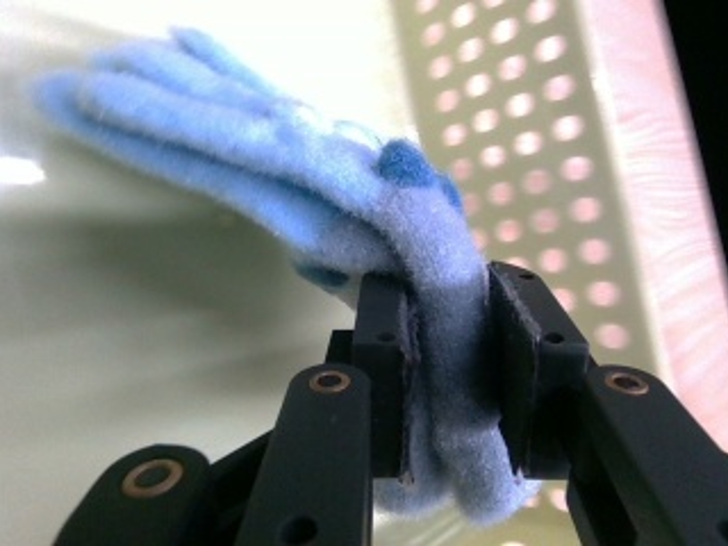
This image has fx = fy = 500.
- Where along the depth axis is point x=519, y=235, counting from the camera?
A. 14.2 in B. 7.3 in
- B.
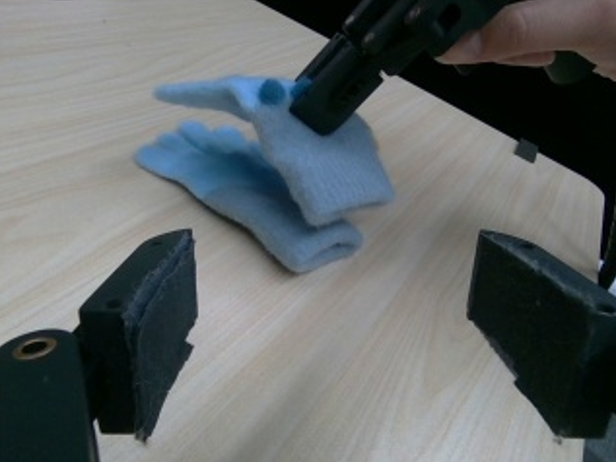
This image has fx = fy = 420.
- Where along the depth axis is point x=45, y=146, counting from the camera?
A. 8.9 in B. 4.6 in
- A.
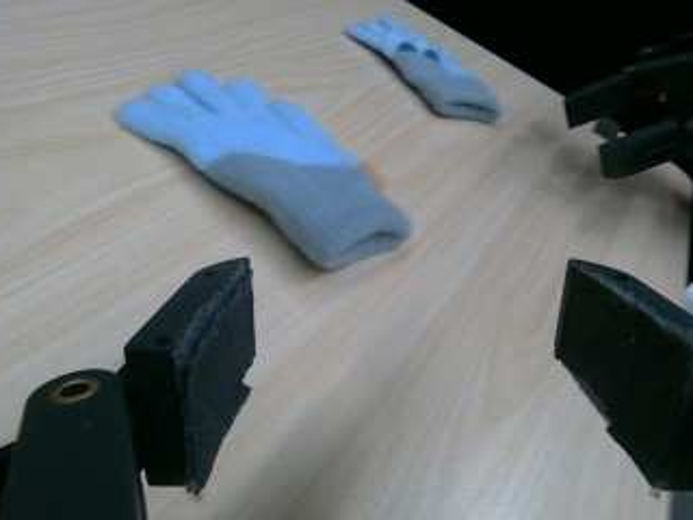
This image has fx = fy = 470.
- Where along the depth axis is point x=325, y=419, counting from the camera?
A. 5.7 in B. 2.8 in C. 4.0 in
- A.
